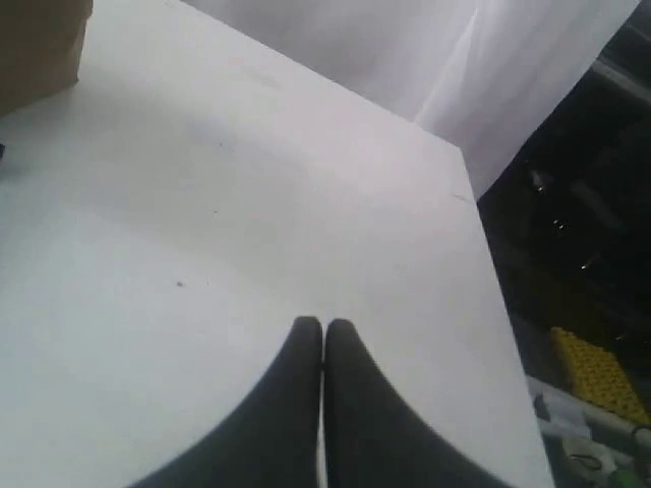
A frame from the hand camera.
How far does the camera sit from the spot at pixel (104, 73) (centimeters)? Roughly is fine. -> Somewhere near 48 centimeters.
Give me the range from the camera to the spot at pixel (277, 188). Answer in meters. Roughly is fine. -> The camera is 0.46 meters from the spot at pixel (277, 188).
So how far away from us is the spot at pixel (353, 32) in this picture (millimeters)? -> 757 millimeters or so.
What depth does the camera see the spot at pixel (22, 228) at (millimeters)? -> Approximately 304 millimeters.
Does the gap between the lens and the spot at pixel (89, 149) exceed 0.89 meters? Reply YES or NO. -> NO
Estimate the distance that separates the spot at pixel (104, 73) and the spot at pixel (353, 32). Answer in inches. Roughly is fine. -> My estimate is 16 inches.
